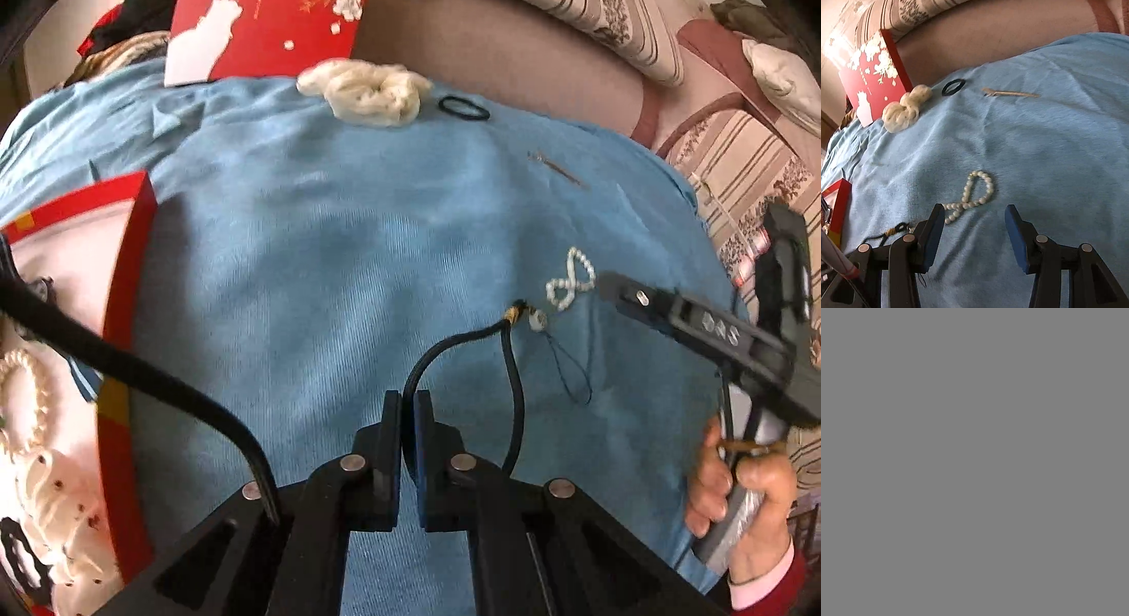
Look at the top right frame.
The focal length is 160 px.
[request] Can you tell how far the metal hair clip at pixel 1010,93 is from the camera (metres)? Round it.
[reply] 0.21 metres.
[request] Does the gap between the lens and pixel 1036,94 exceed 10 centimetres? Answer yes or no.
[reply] Yes.
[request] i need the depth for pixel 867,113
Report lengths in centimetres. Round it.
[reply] 40 centimetres.
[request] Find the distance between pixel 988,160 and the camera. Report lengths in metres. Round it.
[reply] 0.16 metres.
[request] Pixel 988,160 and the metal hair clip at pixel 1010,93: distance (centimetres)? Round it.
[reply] 11 centimetres.
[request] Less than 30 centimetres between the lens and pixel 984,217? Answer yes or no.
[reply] Yes.
